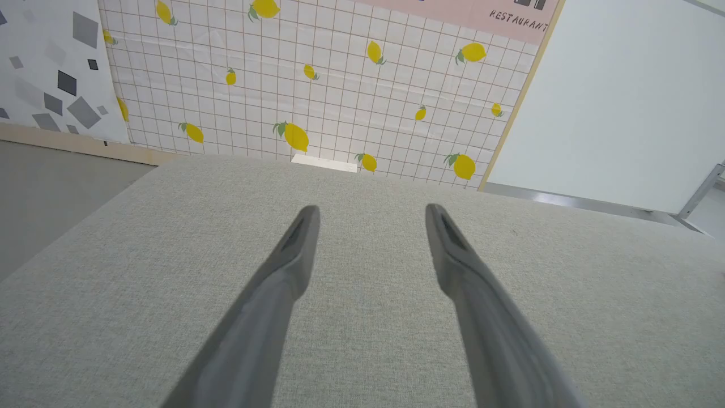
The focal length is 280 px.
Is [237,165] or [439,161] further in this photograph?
[439,161]

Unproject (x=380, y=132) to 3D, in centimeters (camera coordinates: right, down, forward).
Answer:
(6.7, -20.9, 93.3)

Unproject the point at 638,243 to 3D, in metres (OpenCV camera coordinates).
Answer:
(0.433, 0.077, 0.412)

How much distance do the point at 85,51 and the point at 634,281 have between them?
1381mm

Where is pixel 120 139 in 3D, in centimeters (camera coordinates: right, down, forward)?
(-86.3, -19.8, 96.8)

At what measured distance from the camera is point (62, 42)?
2.576ft

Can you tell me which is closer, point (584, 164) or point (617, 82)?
point (617, 82)

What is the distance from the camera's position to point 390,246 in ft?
0.993

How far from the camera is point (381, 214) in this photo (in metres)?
0.355

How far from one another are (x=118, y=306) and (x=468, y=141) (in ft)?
3.160

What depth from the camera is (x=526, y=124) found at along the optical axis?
1093mm

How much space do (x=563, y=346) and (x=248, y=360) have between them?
0.278m

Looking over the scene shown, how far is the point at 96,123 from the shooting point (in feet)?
3.063

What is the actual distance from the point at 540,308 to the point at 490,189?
3.522ft

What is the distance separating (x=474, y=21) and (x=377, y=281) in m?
0.816

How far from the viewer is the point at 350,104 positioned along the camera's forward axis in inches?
34.85

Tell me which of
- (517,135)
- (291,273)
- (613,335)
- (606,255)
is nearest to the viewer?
(291,273)

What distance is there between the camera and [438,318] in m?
0.235

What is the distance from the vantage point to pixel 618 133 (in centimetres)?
110.7

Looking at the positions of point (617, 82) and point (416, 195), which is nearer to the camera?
point (416, 195)

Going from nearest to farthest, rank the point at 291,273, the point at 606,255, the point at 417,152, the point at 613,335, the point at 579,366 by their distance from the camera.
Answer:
the point at 291,273, the point at 579,366, the point at 613,335, the point at 606,255, the point at 417,152

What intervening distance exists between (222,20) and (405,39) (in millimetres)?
521

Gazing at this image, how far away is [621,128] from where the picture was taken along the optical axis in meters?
1.097
